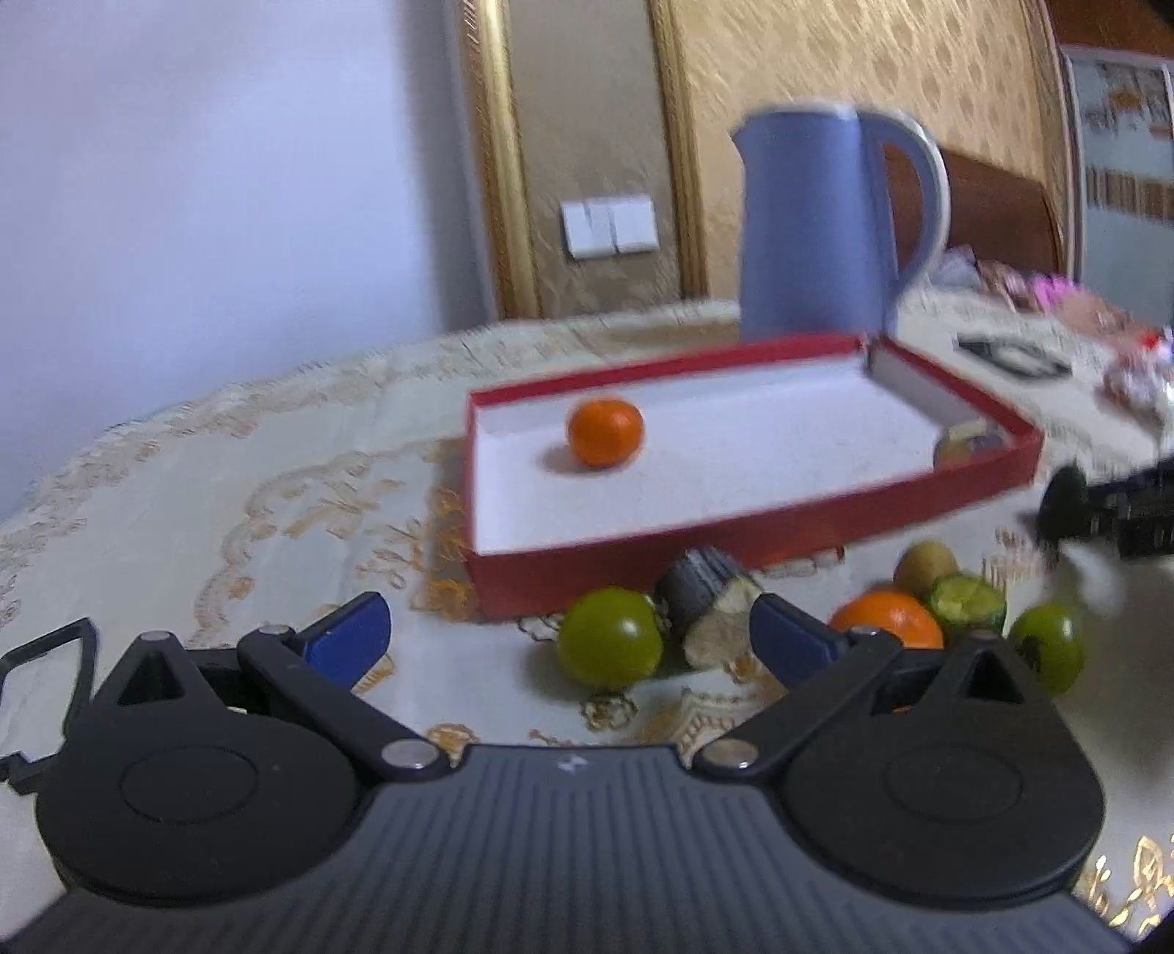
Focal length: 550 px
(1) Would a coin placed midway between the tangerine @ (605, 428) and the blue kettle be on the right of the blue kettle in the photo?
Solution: No
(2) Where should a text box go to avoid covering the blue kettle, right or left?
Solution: Left
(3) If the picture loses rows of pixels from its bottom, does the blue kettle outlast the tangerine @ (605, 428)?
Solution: Yes
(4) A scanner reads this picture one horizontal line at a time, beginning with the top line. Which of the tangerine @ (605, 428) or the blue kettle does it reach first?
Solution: The blue kettle
